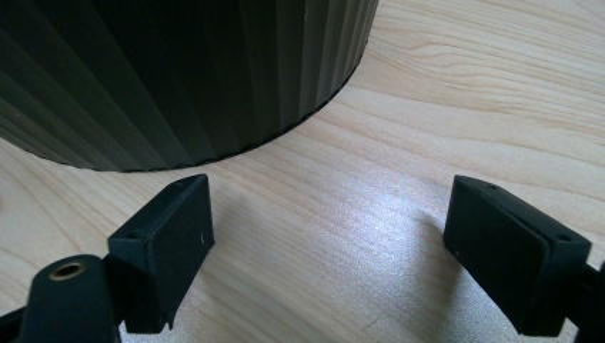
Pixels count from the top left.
* **distance from camera to the spot at (316,272):** 95 millimetres.
* **range to the spot at (377,47):** 144 millimetres.
* **the spot at (491,269) depth from viewpoint:** 72 millimetres.
